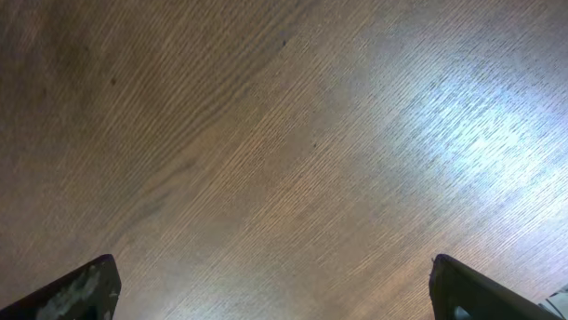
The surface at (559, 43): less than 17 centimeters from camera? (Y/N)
N

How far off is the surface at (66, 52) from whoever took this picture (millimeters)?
203 millimeters.

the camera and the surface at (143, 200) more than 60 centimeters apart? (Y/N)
N

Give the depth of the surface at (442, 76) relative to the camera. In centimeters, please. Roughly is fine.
23 centimeters or so.

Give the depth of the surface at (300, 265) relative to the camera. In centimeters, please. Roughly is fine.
I'd estimate 29 centimeters.

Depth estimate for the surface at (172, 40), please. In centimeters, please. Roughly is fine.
It's about 20 centimeters away.

